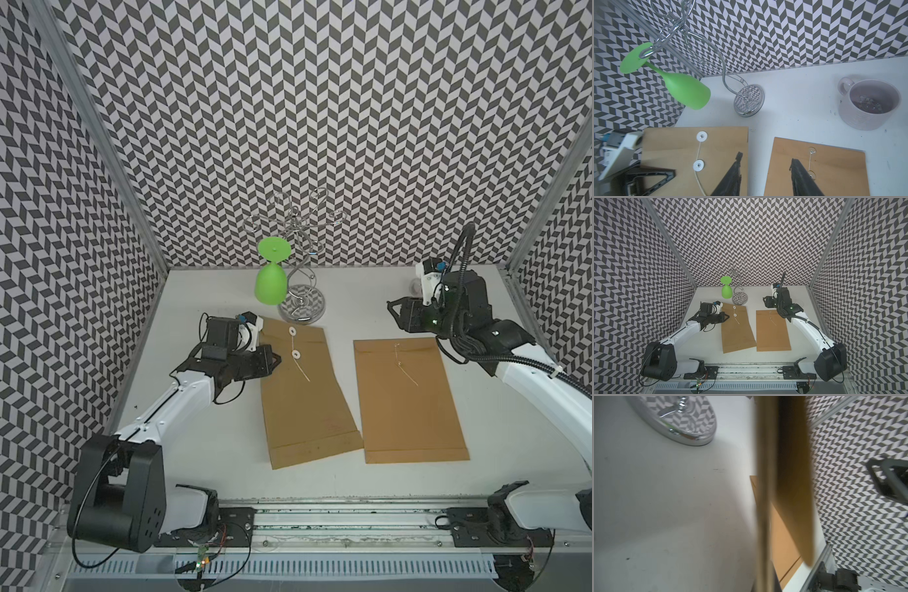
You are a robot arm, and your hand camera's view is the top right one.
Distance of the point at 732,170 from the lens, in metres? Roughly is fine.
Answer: ~0.08 m
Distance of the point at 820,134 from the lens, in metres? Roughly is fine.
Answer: ~0.32 m
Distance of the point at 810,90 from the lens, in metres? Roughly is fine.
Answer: ~0.40 m
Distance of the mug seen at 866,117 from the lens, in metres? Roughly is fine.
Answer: ~0.24 m
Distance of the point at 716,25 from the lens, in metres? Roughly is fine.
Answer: ~0.45 m
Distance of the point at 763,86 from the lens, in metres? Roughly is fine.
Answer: ~0.50 m
